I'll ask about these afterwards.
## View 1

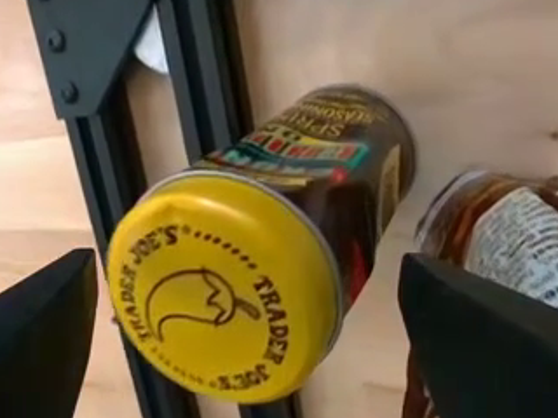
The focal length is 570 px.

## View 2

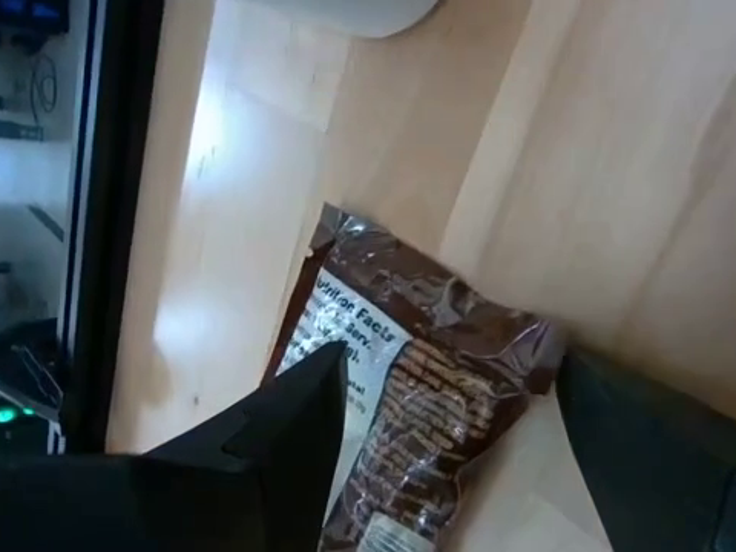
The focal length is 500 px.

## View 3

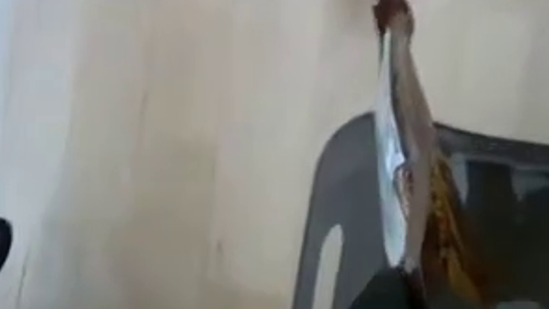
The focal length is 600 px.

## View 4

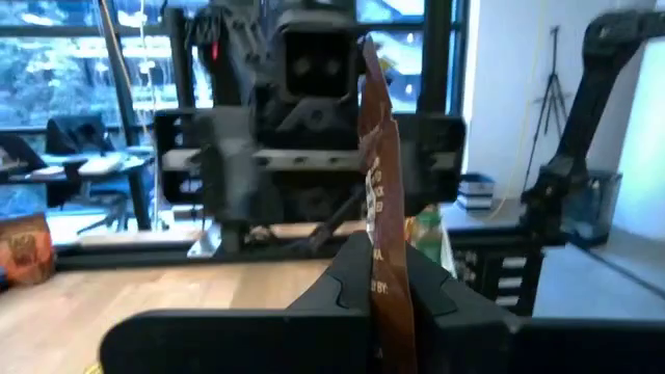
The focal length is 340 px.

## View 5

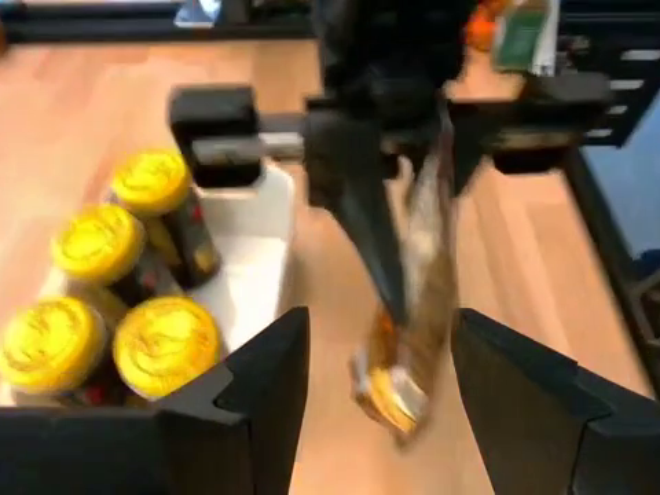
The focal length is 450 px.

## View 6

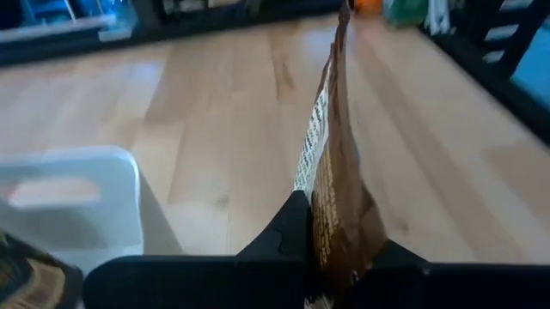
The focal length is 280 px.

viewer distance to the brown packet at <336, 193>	6.8 centimeters.
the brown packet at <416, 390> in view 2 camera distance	11.9 centimeters.
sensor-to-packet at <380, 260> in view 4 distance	7.8 centimeters.
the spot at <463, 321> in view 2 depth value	11.5 centimeters.
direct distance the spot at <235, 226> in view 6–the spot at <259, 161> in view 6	5.9 centimeters.
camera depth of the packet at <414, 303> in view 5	16.2 centimeters.
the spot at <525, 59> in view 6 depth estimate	47.4 centimeters.
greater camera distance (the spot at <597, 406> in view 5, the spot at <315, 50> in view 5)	The spot at <315, 50> in view 5.
